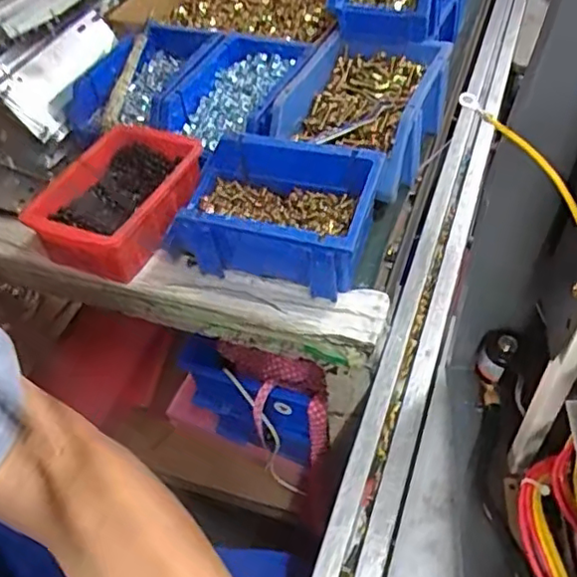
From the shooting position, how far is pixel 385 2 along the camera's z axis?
0.614 m

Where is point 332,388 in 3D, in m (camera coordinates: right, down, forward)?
(0.036, 0.081, 0.497)

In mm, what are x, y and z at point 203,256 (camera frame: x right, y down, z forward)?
(-68, -26, 491)

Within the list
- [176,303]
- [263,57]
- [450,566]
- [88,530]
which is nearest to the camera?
[88,530]

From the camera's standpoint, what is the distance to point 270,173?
0.520 meters

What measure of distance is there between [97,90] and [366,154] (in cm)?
32.2

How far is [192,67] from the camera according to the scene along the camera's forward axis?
0.644 m

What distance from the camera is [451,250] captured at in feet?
1.800

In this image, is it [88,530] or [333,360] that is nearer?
[88,530]

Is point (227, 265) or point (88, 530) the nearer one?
point (88, 530)

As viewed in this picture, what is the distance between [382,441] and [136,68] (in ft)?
1.520

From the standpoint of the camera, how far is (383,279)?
500mm

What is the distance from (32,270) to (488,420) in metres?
0.396

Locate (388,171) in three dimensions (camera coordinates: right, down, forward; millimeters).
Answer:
(81, -94, 495)

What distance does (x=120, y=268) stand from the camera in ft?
1.635

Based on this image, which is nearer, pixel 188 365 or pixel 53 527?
pixel 53 527

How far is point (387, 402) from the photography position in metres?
0.451

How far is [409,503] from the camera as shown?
1.306 ft

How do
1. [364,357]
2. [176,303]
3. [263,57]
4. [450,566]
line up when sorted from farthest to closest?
[263,57] → [176,303] → [364,357] → [450,566]

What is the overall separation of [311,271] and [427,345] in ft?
0.359

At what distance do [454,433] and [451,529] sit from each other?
6.7 centimetres

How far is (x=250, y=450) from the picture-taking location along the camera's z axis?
0.770m

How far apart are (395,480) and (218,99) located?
400mm
